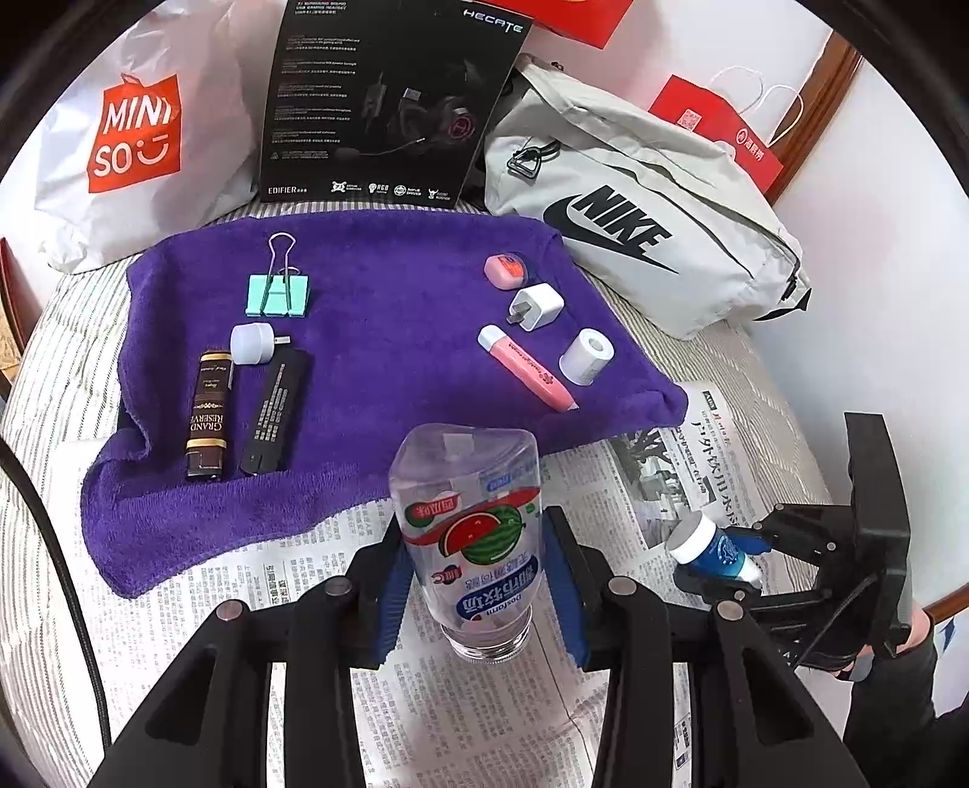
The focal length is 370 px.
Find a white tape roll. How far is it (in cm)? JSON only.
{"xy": [585, 356], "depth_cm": 24.3}
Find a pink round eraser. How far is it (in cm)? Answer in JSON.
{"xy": [505, 269], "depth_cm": 28.0}
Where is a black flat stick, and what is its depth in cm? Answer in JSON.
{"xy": [275, 415], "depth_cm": 16.7}
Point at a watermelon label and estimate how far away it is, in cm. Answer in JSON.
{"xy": [470, 539], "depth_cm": 9.4}
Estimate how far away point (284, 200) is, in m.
0.280
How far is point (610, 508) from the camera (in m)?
0.222
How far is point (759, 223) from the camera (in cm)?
24.4
